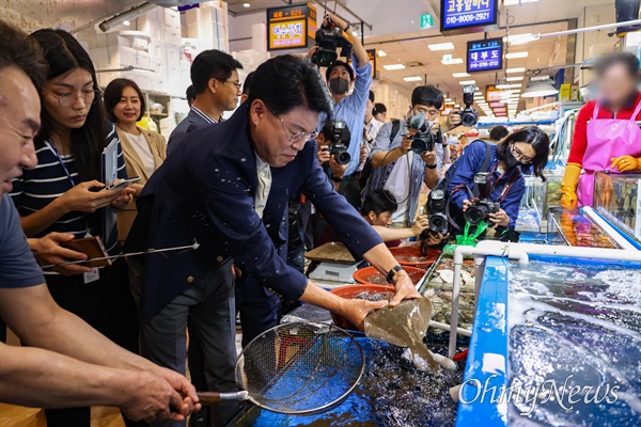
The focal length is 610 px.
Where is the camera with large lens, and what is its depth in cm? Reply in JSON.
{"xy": [330, 44], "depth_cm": 288.7}
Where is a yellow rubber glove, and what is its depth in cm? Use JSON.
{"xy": [569, 186], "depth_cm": 303.1}
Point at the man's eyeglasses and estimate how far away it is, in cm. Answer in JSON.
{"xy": [293, 135], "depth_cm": 172.4}
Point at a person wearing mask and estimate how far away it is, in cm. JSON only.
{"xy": [349, 106], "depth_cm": 309.1}
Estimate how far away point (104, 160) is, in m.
1.93
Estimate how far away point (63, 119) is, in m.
1.88
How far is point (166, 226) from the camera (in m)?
1.81
